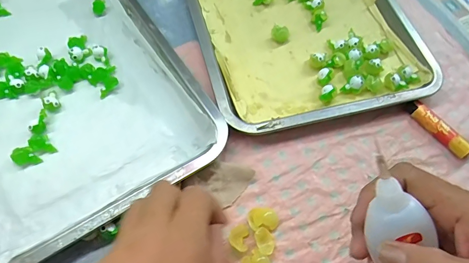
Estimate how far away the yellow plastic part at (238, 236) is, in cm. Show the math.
Edges: (241, 224), (241, 252)
Real span ≈ 2.6 cm
Span in pixels = 252 − 224 = 28 px
Focal length ≈ 350 px
Depth = focal length × real span ÷ span in pixels = 350 × 2.6 ÷ 28 = 32.5 cm
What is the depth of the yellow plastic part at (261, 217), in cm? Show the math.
Edges: (247, 219), (278, 219)
Real span ≈ 3.0 cm
Span in pixels = 278 − 247 = 31 px
Depth = focal length × real span ÷ span in pixels = 350 × 3.0 ÷ 31 = 33.9 cm
